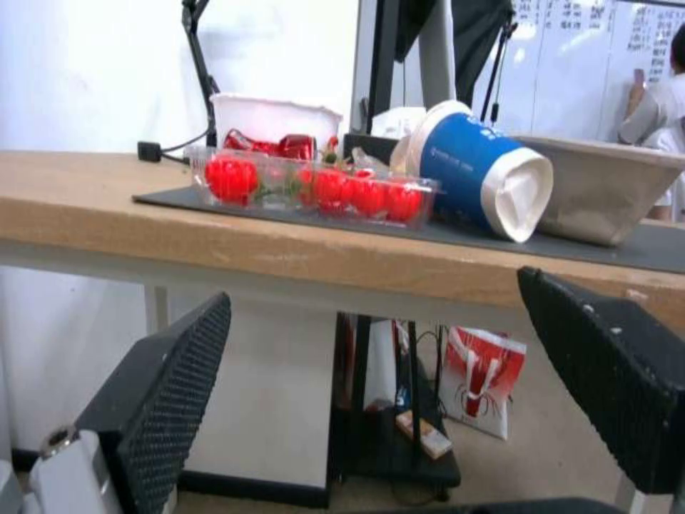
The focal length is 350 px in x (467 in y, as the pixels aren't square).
Relative to the camera, the surface at <449, 213> sits at a depth of 31.4 centimeters.
The distance between the lens and the surface at <383, 152> is 71.1 centimeters.
Of the smaller red-and-white bag seen at <480, 386> and the surface at <402, 262>, nearest the camera position is the surface at <402, 262>.
Of the surface at <547, 183> and the surface at <501, 472>, the one farther from the camera is the surface at <501, 472>.
Along the camera's viewing axis, the surface at <23, 196> is 21.6 centimeters out.
In this image, the depth of the surface at <477, 263> is roughly 21.1 centimeters.
